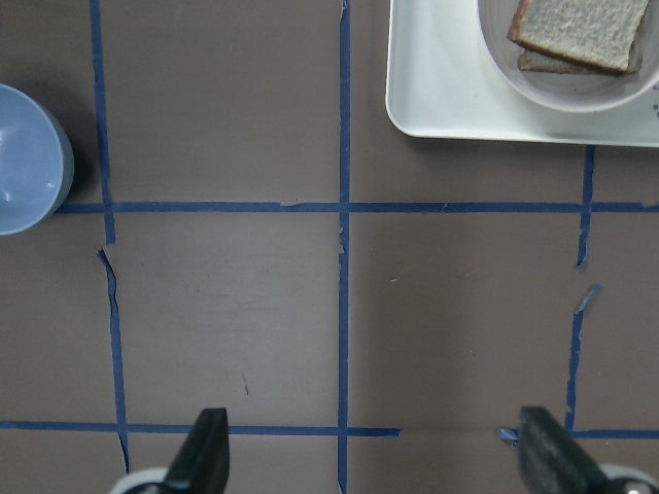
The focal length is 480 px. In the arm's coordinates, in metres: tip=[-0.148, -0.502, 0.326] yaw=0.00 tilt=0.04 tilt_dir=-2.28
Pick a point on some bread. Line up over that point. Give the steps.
Bread: pixel (587, 33)
Where the gripper would land: (353, 260)
Offset right in the picture ≈ 0.211 m
Offset up in the picture ≈ 0.209 m
Picture right, in the arm's axes = (cos(yaw), sin(yaw)) = (cos(0.00), sin(0.00)) = (1.000, 0.000)
Picture up, in the arm's axes = (-sin(yaw), cos(yaw)) = (0.000, 1.000)
Move = offset right × picture right + offset up × picture up = 0.211 × (1.000, 0.000) + 0.209 × (0.000, 1.000) = (0.211, 0.209) m
Goal = tip + move = (-0.148, -0.502) + (0.211, 0.209) = (0.063, -0.293) m
Distance to move = √(0.211² + 0.209²) = 0.297 m
Lined up before moving (within 0.02 m)? 0.297 ≥ 0.02, so no
